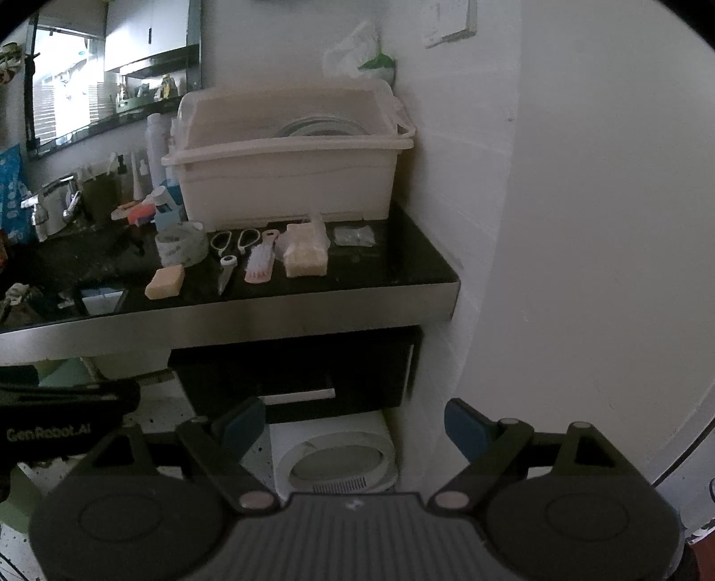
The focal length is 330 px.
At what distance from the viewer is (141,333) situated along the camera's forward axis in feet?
1.273

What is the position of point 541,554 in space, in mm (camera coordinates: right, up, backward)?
(29, -37, -38)

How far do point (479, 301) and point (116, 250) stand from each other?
0.619 metres

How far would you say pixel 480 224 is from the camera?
36.1cm

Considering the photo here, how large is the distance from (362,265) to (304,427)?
0.450 metres

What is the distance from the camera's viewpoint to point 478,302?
39.2 cm

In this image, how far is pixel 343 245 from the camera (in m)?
0.487

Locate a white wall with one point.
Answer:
(581, 223)

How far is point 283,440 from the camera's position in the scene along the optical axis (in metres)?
0.747

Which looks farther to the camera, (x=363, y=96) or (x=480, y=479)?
(x=363, y=96)

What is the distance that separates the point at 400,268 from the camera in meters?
0.448

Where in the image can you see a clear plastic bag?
(355, 235)

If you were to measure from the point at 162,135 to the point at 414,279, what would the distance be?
678 millimetres

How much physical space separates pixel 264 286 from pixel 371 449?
57.5cm

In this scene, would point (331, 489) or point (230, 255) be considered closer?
point (230, 255)

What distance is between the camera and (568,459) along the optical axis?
6.6 cm

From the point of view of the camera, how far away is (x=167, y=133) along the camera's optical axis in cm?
59.2

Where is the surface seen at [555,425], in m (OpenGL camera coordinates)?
(0.193, -0.099, -0.276)
